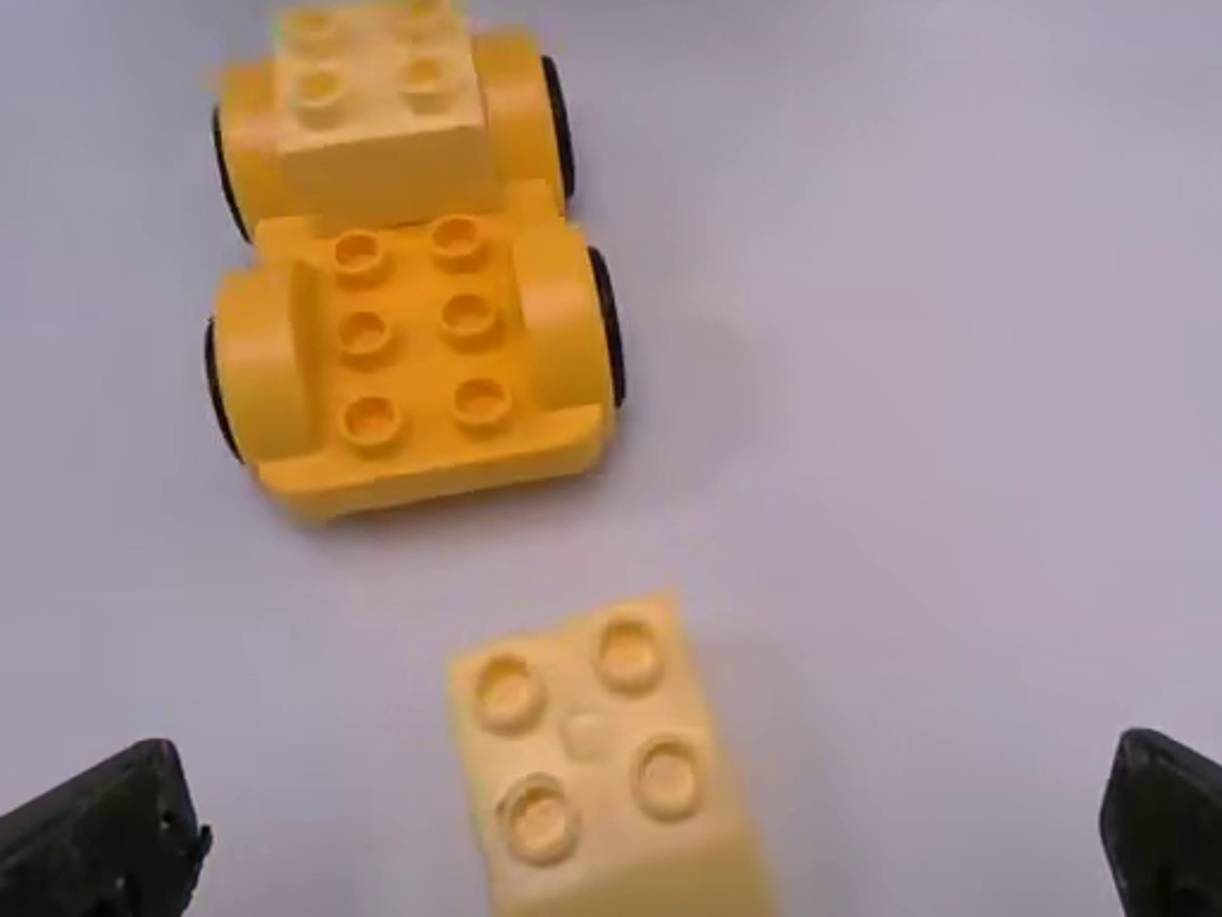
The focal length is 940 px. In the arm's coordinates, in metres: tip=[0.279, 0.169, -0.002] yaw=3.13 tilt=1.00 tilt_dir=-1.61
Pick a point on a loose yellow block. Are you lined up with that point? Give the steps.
Loose yellow block: at (625, 875)
Where the gripper would land, going straight down: (647, 822)
Error right in the picture: about -0.003 m
Error up in the picture: about -0.006 m
Picture right, in the arm's axes = (cos(yaw), sin(yaw)) = (cos(3.13), sin(3.13)) = (-1.000, 0.012)
Picture up, in the arm's axes = (-sin(yaw), cos(yaw)) = (-0.012, -1.000)
Move = error right * picture right + error up * picture up = -0.003 * (-1.000, 0.012) + (-0.006) * (-0.012, -1.000) = (0.003, 0.006) m
Goal = tip + move = (0.279, 0.169) + (0.003, 0.006) = (0.282, 0.175) m
Length of the move = sqrt(0.003^2 + 0.006^2) = 0.007 m
Lined up (within 0.02 m)? 0.007 < 0.02, so yes
